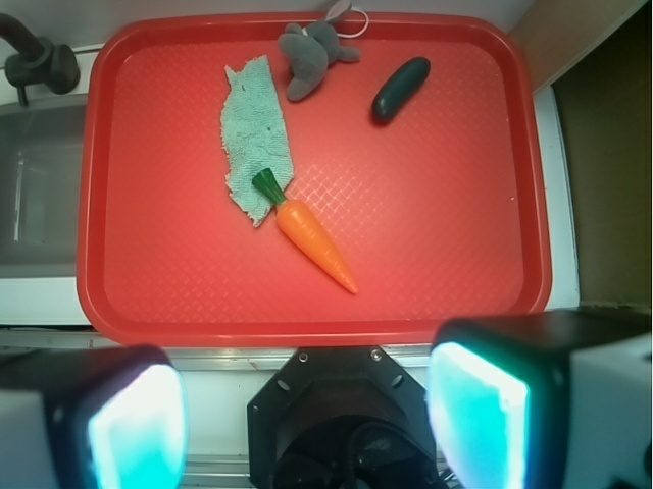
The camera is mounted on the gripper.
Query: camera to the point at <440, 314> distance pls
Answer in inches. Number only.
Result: 11.5
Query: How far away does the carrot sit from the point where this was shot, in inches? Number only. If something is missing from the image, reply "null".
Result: 10.7
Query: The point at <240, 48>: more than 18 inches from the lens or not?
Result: No
